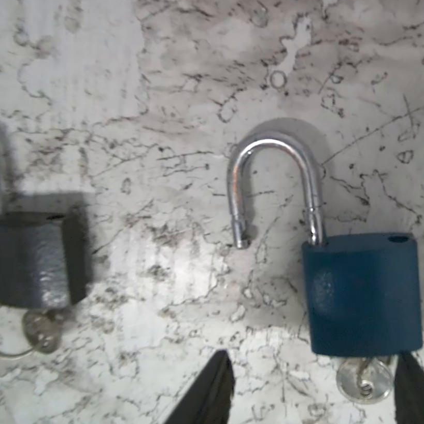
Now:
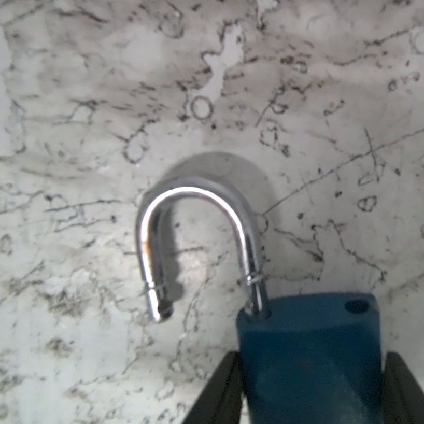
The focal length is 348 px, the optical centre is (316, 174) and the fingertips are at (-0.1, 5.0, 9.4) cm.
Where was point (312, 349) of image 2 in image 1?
[361, 269]
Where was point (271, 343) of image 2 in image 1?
[328, 263]
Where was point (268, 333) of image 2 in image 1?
[326, 254]
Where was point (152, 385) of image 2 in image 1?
[227, 309]
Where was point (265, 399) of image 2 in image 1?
[322, 312]
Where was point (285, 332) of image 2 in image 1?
[340, 253]
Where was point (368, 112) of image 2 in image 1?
[406, 82]
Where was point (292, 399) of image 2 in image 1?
[344, 312]
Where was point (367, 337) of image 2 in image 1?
[407, 263]
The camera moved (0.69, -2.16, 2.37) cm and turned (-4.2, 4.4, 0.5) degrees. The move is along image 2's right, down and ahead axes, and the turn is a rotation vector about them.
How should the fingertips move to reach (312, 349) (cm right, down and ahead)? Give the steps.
In image 1: (361, 269)
Lens distortion: small
Without the rotation = (361, 269) rotated by (4.2, -4.4, -0.5) degrees = (334, 241)
Disparity in y = 241 − 349 = -108 px
Pixels from centre = 241 − 174 = 67 px
Depth = (focal length × move down − pixels from centre × move ahead) ÷ disparity = (348 × (-2.16) − 67 × 2.37) ÷ (-108) = (-751.68 − 158.79) ÷ (-108) = -910.47 ÷ (-108) = 8.4 cm
Right of the camera ≈ -0.1 cm
Down from the camera ≈ 4.0 cm
Offset = (right, down, depth) − fingertips = (-0.1, 4.0, 8.4) − (-0.1, 5.0, 9.4) = (0.0, -1.0, -1.0) cm
If I closed now, would that point be between the fingertips? maybe
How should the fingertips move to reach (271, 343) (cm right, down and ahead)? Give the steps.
In image 1: (328, 263)
Lens distortion: small
Without the rotation = (328, 263) rotated by (4.2, -4.4, -0.5) degrees = (302, 236)
Disparity in y = 236 − 343 = -107 px
Pixels from centre = 236 − 174 = 62 px
Depth = (focal length × move down − pixels from centre × move ahead) ÷ disparity = (348 × (-2.16) − 62 × 2.37) ÷ (-107) = (-751.68 − 146.94) ÷ (-107) = -898.62 ÷ (-107) = 8.4 cm
Right of the camera ≈ -1.1 cm
Down from the camera ≈ 3.8 cm
Offset = (right, down, depth) − fingertips = (-1.1, 3.8, 8.4) − (-0.1, 5.0, 9.4) = (-1.0, -1.2, -1.0) cm
If I closed now, would that point be between the fingertips? maybe
